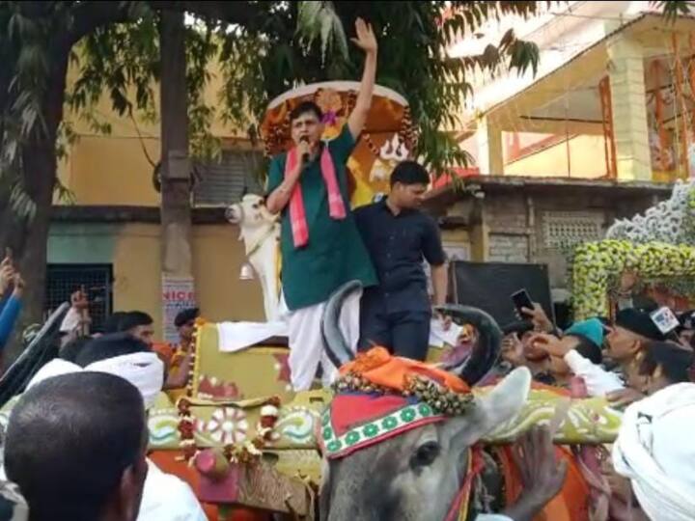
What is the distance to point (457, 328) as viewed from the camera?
498 centimetres

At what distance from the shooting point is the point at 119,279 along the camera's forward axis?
39.0ft

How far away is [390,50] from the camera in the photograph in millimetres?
8781

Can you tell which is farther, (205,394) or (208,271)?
(208,271)

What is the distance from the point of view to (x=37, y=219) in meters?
7.77

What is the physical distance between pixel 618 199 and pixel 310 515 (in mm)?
10951

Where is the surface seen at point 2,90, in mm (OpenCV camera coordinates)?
(-2478, -1223, 7816)

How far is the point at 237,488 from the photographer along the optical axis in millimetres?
3426

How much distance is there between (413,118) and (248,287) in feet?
14.4

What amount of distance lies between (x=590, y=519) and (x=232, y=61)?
23.7ft

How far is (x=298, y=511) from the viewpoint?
3553 mm

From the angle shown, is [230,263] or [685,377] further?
[230,263]

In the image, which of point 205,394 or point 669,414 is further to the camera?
point 205,394

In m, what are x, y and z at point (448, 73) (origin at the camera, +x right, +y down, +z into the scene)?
(0.89, -1.66, 9.66)

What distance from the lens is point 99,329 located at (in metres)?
10.0

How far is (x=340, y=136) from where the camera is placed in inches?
205

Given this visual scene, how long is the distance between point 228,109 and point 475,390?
319 inches

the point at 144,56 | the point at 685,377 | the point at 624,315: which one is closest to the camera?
the point at 685,377

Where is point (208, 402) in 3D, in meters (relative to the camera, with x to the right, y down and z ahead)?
(-0.47, 0.48, 3.66)

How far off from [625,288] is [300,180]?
7.05m

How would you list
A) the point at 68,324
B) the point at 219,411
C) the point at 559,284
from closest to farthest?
the point at 219,411, the point at 68,324, the point at 559,284

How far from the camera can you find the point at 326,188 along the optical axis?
5.08 meters

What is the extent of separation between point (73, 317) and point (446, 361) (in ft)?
14.0
